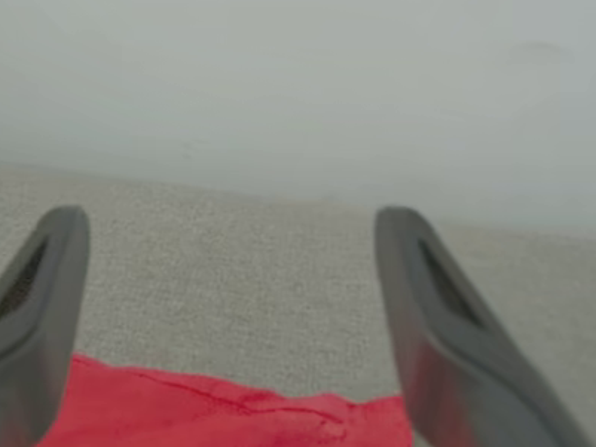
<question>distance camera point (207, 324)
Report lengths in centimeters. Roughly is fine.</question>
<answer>roughly 35 cm</answer>
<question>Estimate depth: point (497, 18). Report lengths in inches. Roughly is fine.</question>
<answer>roughly 22 in</answer>
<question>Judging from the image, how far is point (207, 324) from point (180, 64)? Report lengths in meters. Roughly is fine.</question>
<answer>roughly 0.31 m</answer>
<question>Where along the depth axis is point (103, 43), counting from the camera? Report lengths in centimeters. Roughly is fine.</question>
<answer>roughly 59 cm</answer>
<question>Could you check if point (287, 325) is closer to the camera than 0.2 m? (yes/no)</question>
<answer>no</answer>
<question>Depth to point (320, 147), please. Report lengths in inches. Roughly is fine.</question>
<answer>roughly 24 in</answer>
